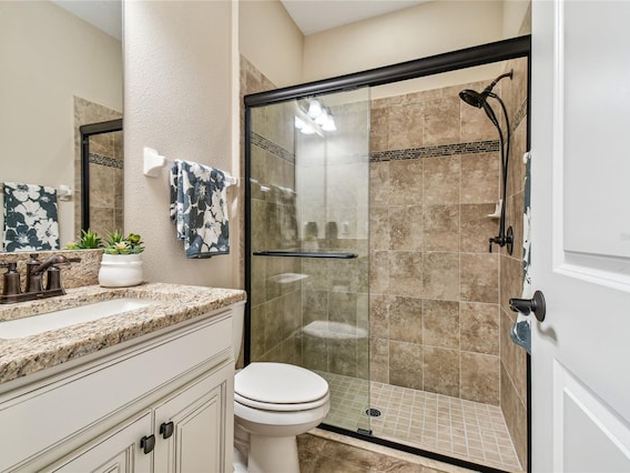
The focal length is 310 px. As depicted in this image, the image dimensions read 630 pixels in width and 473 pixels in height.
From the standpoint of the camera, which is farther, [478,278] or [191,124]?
[478,278]

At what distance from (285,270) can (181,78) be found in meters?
1.23

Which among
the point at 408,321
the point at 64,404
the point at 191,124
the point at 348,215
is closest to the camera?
the point at 64,404

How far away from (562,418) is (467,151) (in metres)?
1.89

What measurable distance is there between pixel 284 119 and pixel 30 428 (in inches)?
72.7

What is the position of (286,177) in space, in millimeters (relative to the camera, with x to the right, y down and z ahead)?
(-193, -395, 2036)

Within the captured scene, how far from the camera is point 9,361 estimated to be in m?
0.44

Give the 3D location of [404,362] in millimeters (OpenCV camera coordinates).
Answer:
(655, 931, 2286)

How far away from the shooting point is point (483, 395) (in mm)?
2089

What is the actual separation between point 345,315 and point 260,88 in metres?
1.59

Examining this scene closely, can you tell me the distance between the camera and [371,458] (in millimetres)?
1534

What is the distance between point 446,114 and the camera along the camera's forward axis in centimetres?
219

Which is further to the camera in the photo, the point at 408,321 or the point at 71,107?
the point at 408,321

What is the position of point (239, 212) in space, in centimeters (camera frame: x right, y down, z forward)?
(-47, -15, 186)

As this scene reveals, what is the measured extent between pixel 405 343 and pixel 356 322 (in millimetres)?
624

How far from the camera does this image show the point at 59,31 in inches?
40.2

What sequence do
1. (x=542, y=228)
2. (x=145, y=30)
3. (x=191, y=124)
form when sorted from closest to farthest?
(x=542, y=228) < (x=145, y=30) < (x=191, y=124)

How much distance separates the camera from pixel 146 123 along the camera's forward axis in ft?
4.18

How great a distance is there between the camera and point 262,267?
198 cm

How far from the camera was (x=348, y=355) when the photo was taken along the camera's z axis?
1895 mm

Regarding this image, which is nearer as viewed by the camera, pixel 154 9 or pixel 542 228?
pixel 542 228

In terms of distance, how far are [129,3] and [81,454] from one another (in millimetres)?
1541

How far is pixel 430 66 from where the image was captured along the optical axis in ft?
4.86
